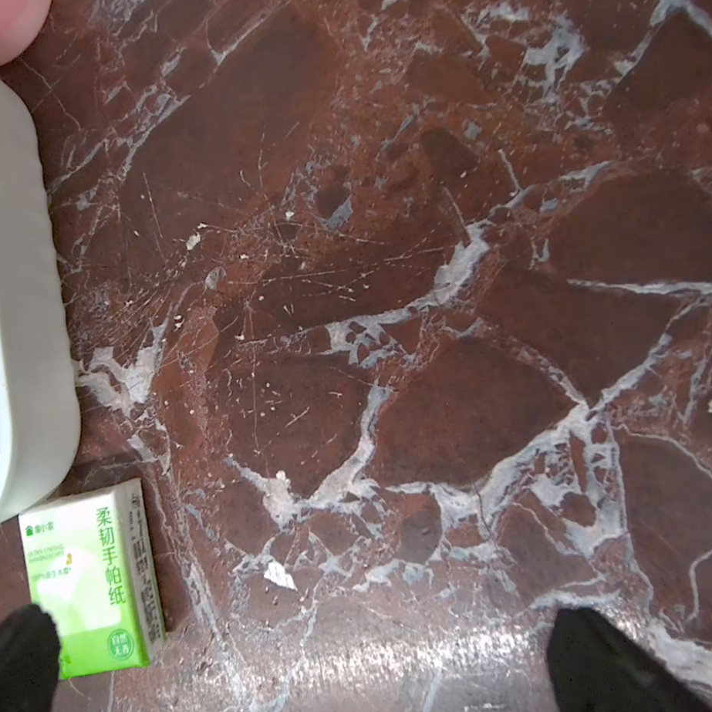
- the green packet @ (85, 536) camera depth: 0.24 meters
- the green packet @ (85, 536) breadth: 0.06 meters
